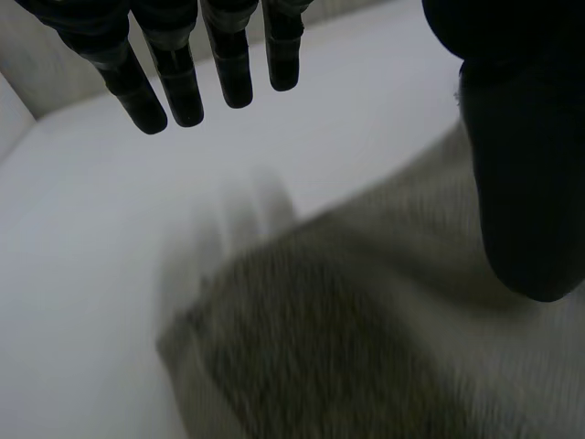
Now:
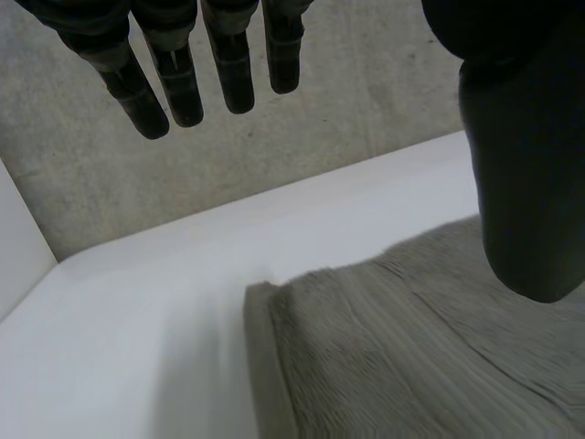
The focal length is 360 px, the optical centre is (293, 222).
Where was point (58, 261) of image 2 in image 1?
[35, 118]
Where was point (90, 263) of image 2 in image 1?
[66, 120]
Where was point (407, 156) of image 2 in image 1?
[358, 21]
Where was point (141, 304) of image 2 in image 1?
[116, 146]
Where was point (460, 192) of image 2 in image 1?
[385, 53]
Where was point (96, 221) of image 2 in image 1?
[65, 82]
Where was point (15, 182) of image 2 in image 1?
out of view
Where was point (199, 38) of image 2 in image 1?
out of view
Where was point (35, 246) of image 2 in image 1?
[12, 103]
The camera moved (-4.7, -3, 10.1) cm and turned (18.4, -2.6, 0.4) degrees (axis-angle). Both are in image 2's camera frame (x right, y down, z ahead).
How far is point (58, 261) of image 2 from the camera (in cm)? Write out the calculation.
Match in image 1: (35, 118)
Lens distortion: small
With the camera's turn undone = (35, 118) rotated by (-18.4, 2.6, -0.4) degrees = (68, 239)
Parallax in y = 239 - 261 = -22 px
Pixels from centre = 239 - 222 = 17 px
Depth = (focal length * move down - pixels from centre * move ahead) / parallax = (360 * (-3) - 17 * 10.1) / (-22) = (-1080 - 171.7) / (-22) = -1251.7 / (-22) = 56.9 cm
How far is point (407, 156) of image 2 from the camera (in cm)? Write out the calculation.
Match in image 1: (358, 21)
Lens distortion: small
With the camera's turn undone = (358, 21) rotated by (-18.4, 2.6, -0.4) degrees = (366, 152)
Parallax in x = 366 - 407 = -41 px
Pixels from centre = 366 - 293 = 73 px
Depth = (focal length * move right - pixels from centre * move ahead) / parallax = (360 * (-4.7) - 73 * 10.1) / (-41) = (-1692 - 737.3) / (-41) = -2429.3 / (-41) = 59.3 cm
